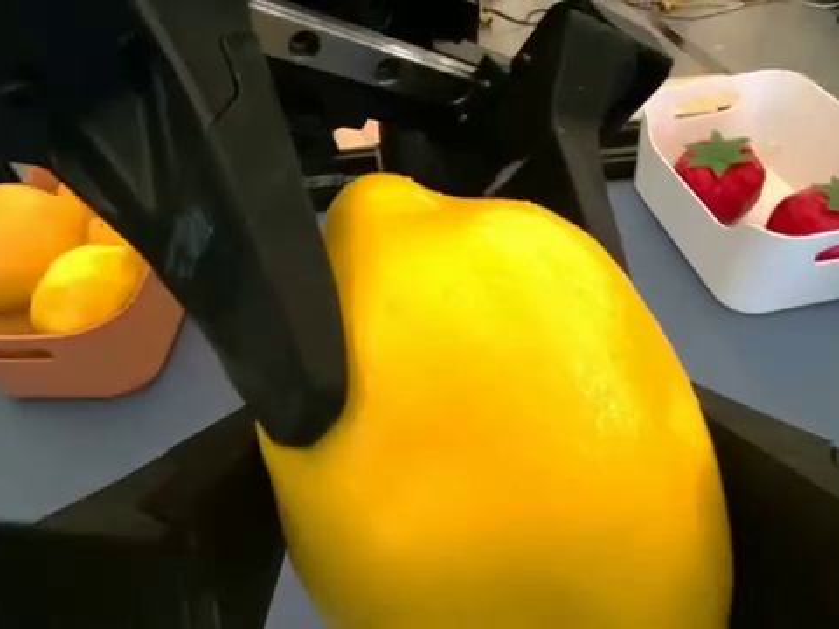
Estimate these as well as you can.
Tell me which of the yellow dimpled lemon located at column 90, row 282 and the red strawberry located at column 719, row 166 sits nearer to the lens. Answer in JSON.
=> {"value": "yellow dimpled lemon"}
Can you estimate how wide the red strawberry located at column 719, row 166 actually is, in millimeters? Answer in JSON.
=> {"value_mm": 49}
